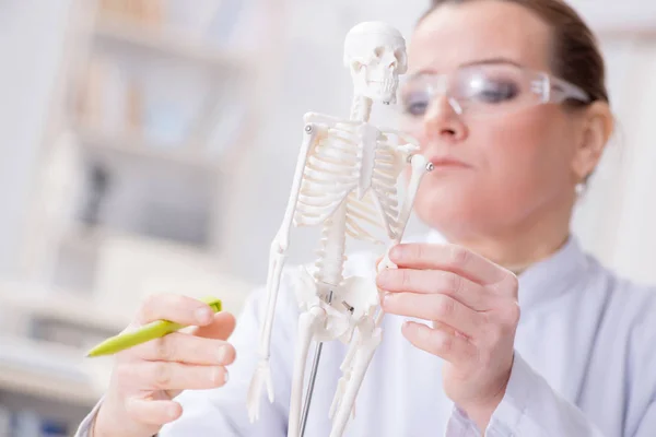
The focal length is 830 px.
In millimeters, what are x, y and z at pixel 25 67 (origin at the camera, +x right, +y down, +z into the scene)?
(-1445, -724, 3951)

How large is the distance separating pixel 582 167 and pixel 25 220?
293 cm

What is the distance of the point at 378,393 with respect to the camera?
3.94ft

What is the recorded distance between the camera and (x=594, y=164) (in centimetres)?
146

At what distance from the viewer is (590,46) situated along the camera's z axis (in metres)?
1.48

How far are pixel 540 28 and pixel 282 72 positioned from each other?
300 centimetres

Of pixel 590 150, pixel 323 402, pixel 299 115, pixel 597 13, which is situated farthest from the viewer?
pixel 299 115

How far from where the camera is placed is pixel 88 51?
3717mm

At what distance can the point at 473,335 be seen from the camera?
0.77 metres

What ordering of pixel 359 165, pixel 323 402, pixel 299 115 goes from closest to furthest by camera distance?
pixel 359 165, pixel 323 402, pixel 299 115

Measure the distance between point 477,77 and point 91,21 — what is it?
9.17 ft

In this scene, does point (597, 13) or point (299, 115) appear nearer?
point (597, 13)

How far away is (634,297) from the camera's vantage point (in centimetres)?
132

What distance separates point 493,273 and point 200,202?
3417mm

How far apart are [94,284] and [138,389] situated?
3.32 meters

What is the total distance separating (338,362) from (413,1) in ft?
10.1

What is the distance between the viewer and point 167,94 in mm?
3990

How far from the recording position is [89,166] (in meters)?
3.96

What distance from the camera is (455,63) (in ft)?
4.23

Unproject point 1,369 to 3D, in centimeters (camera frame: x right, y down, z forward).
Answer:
(-77, 36, 195)

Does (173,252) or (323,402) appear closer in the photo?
(323,402)

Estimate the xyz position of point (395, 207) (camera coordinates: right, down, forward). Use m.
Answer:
(0.06, -0.01, 0.76)

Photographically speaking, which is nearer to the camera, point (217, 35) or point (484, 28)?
point (484, 28)
